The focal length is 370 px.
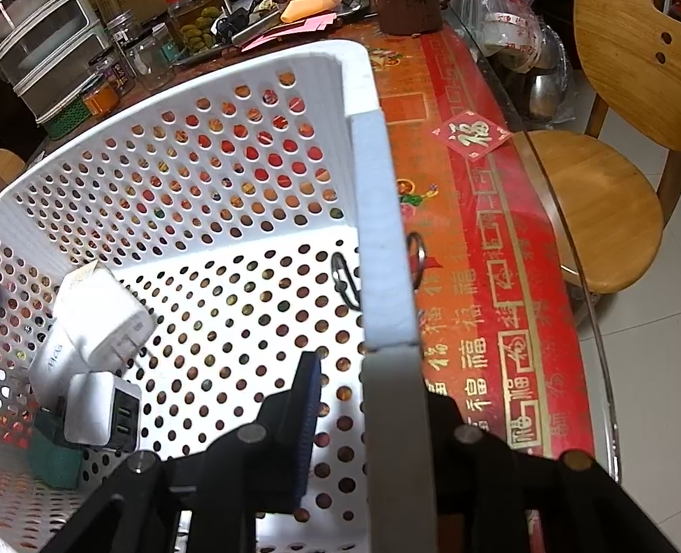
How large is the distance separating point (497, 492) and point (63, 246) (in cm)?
35.0

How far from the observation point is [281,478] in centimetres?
7.0

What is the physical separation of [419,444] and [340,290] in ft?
0.486

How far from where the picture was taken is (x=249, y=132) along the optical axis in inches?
7.70

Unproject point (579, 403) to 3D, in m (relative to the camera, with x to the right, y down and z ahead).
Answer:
(0.129, 0.071, 0.161)

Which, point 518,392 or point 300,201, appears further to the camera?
point 300,201

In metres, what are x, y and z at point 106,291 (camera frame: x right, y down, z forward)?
(-0.178, 0.012, 0.238)

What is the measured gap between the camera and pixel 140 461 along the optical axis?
2.63 inches

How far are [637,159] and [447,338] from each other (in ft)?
4.649

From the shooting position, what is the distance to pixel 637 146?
1.031 m

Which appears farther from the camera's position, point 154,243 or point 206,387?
point 154,243

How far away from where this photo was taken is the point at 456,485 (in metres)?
0.064

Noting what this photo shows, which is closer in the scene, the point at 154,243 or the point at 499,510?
the point at 499,510

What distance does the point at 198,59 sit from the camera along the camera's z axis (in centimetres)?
54.3

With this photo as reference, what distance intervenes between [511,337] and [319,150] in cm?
15.3

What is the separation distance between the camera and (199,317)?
22.9cm

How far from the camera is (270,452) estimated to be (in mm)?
75
